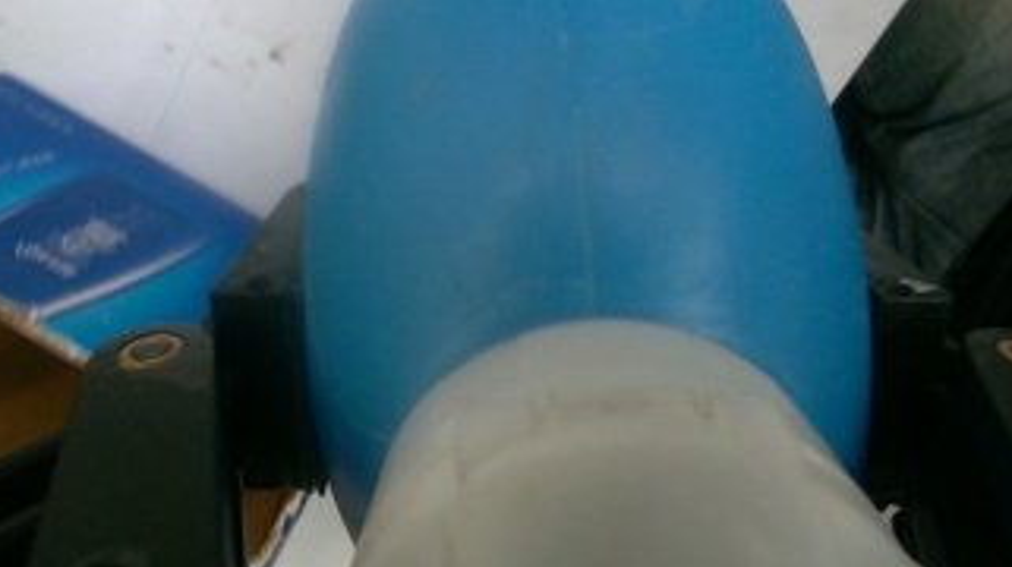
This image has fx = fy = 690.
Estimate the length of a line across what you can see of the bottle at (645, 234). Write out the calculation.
Actual size ≈ 6.3 cm
Endpoints: (307, 291), (848, 201)
Size in the image = √((848 − 307)² + (291 − 201)²) = 548 px
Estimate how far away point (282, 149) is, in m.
0.367
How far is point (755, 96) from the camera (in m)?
0.076
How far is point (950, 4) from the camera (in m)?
0.438
